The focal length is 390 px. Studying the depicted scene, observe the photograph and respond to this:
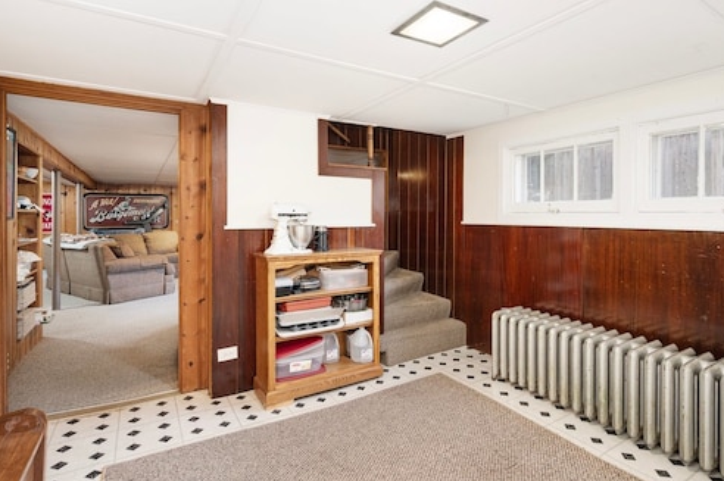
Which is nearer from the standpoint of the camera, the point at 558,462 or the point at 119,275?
the point at 558,462

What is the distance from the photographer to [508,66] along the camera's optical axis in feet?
6.92

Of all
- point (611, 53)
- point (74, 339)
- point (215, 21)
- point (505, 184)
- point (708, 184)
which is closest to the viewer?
point (215, 21)

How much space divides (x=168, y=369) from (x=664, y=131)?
4.16 m

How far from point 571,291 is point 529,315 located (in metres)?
0.37

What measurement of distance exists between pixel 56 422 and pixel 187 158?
1932 mm

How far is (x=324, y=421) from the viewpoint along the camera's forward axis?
258 cm

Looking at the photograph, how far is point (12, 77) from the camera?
7.63 feet

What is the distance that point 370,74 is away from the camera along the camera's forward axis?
2.24 metres

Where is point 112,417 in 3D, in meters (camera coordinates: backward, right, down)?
(-2.68, -1.66, 1.17)

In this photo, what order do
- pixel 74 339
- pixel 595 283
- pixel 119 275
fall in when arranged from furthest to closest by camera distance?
pixel 119 275 > pixel 74 339 > pixel 595 283

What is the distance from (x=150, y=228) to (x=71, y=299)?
3653 millimetres

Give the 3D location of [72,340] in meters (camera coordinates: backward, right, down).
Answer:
(-4.26, -3.09, 1.05)

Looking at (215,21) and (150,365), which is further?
(150,365)

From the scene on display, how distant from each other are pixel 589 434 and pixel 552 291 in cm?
106

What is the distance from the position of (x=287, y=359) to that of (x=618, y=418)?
7.06 ft

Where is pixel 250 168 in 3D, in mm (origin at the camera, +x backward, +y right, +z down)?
(-2924, -840, -555)

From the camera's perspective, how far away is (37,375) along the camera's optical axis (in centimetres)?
330

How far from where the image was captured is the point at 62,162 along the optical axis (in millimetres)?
5218

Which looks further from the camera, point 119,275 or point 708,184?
point 119,275

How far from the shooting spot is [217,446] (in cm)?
232

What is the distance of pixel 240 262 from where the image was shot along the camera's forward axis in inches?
116

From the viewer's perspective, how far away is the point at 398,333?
3.68 meters
